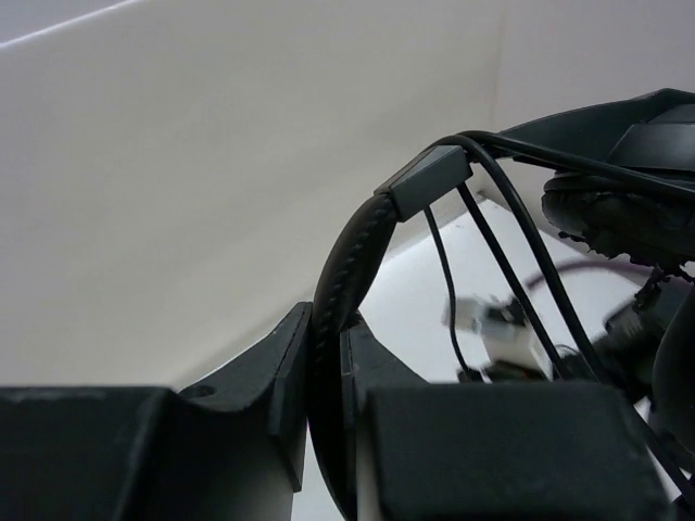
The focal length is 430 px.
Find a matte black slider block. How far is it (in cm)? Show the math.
Pixel: (440, 168)
Edge pixels: (393, 201), (464, 153)
Span in pixels = sqrt((464 - 393)^2 + (201 - 153)^2) = 86 px
Physical span: about 2.5 cm
Distance = focal length * physical span / span in pixels = 430 * 2.5 / 86 = 12.5 cm
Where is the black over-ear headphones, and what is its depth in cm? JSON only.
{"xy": [619, 195], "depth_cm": 11.8}
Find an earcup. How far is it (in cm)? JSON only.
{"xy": [643, 227], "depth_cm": 11.8}
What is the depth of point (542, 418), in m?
0.033
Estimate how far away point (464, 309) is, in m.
0.317
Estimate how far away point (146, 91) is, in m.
0.459
